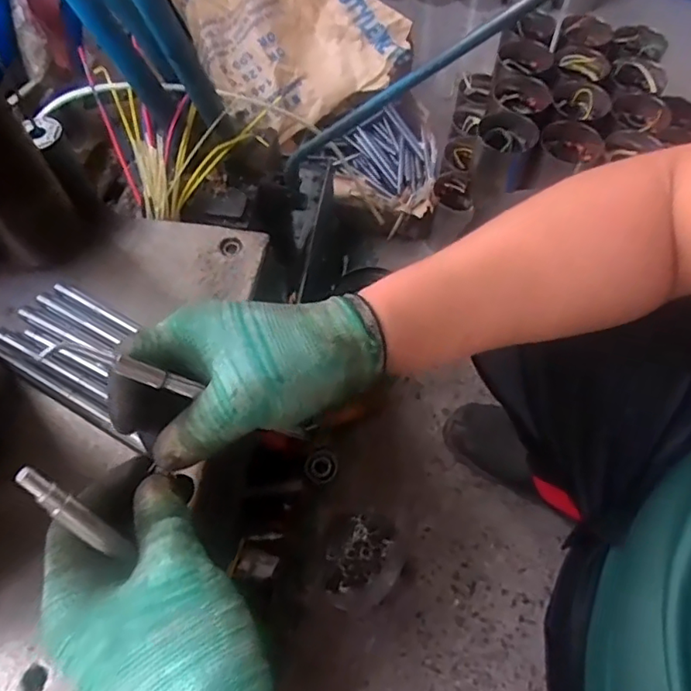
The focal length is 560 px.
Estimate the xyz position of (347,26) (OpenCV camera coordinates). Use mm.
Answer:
(4, -575, 972)

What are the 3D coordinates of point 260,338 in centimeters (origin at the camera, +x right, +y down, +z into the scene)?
(-4.3, -0.5, 29.2)

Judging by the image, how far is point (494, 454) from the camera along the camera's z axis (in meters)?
0.806

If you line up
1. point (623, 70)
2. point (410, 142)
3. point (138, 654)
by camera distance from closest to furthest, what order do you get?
1. point (138, 654)
2. point (623, 70)
3. point (410, 142)

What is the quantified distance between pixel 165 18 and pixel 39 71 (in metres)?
0.212

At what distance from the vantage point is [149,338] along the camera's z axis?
0.300m

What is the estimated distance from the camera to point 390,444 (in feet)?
2.837

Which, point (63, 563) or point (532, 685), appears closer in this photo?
point (63, 563)

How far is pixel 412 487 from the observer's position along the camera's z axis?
834 mm

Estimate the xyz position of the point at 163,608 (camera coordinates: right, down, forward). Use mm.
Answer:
(-79, 114, 256)

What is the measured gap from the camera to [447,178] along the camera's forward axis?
3.239 feet

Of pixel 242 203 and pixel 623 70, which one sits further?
pixel 623 70

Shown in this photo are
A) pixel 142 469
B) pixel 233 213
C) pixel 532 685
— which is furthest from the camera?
pixel 532 685

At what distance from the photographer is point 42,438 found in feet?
1.348

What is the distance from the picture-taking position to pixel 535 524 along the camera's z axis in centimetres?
80.6

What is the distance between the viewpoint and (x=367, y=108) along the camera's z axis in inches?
20.68

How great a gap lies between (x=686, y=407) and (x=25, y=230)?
53.5 centimetres

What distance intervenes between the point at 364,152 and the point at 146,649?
3.027 feet

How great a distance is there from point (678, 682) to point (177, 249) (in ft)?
1.491

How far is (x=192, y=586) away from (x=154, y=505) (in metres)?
0.050

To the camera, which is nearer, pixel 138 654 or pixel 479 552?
pixel 138 654

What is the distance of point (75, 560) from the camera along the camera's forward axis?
0.899ft

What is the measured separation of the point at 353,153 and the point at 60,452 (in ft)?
2.548
